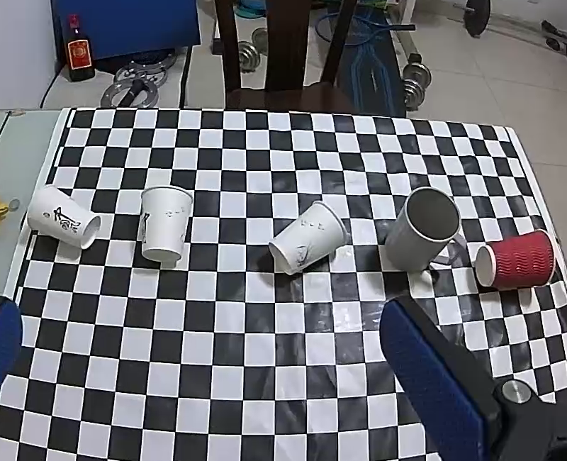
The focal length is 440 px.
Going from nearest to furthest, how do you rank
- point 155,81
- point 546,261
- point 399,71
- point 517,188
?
point 546,261, point 517,188, point 155,81, point 399,71

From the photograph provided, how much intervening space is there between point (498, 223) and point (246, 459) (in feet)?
1.694

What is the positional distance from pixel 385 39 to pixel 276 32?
0.935m

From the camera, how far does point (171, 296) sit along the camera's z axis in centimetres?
54.4

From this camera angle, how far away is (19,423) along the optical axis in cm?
42.3

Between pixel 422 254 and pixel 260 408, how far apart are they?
277 millimetres

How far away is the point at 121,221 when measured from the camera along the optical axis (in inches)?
23.17

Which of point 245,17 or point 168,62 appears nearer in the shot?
point 168,62

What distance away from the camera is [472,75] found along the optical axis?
2.042 m

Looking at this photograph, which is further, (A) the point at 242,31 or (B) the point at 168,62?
(A) the point at 242,31

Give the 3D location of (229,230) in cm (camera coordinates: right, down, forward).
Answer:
(-7.4, 0.1, 60.3)

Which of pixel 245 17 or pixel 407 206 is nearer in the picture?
pixel 407 206

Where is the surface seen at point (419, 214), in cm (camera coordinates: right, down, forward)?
(18.9, -1.8, 58.1)

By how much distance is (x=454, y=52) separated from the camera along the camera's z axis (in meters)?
2.144

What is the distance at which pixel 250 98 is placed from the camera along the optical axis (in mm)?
1198

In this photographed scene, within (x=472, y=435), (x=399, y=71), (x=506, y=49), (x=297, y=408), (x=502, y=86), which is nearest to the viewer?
(x=472, y=435)

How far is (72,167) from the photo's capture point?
0.625m

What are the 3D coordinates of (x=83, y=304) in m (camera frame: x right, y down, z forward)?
(-0.254, 0.102, 0.518)

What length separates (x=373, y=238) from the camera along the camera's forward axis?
0.622m

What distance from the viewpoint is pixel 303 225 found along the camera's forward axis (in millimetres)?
552

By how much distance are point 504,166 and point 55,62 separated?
123.5cm

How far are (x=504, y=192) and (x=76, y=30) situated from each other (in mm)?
1171

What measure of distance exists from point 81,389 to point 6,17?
0.861m
